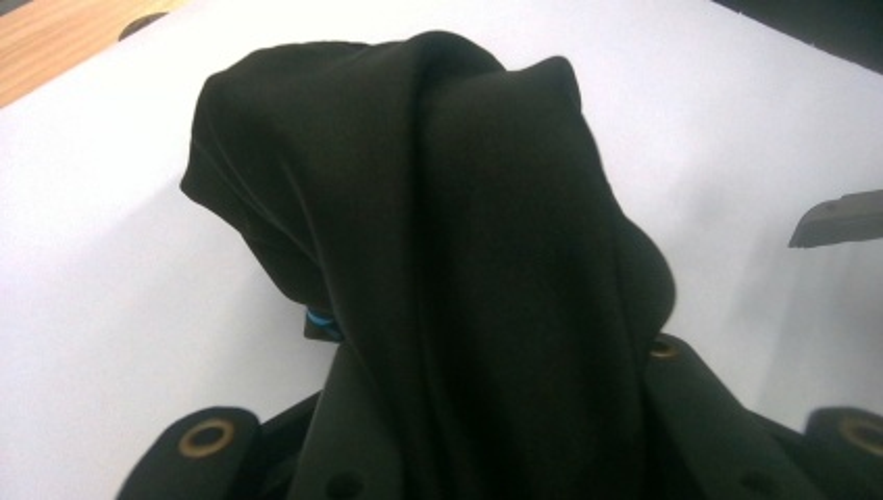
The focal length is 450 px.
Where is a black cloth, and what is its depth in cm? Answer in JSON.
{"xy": [396, 161], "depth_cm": 7.3}
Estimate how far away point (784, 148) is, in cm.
25.5
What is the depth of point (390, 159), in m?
0.07
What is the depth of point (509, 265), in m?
0.07
